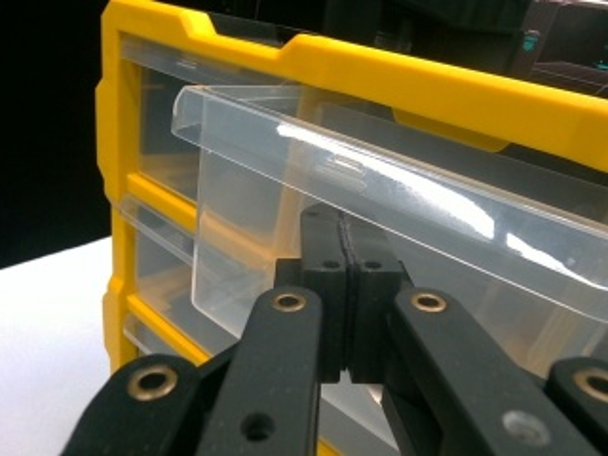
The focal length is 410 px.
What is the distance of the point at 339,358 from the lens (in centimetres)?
8.7

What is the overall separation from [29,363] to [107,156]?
240 mm

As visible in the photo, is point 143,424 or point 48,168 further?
point 48,168

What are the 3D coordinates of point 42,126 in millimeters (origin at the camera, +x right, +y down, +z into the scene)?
(-630, -246, 986)

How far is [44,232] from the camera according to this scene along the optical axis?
3.571 feet

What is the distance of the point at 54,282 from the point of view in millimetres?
478

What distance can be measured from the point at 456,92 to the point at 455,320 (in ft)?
0.29

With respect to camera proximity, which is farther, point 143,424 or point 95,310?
point 95,310

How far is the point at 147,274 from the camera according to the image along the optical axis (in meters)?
0.28

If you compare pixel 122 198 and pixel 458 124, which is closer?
pixel 458 124

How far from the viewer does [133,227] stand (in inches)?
10.03

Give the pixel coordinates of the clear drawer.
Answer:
[430, 204]

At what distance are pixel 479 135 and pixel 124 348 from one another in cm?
29.5

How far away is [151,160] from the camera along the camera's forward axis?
25.3 cm

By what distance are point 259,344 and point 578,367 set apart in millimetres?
48

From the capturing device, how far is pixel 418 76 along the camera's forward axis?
13.7cm

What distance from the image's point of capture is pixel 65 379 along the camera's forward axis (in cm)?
36.6

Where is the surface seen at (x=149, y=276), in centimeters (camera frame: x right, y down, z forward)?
(-10.6, 3.3, 28.2)
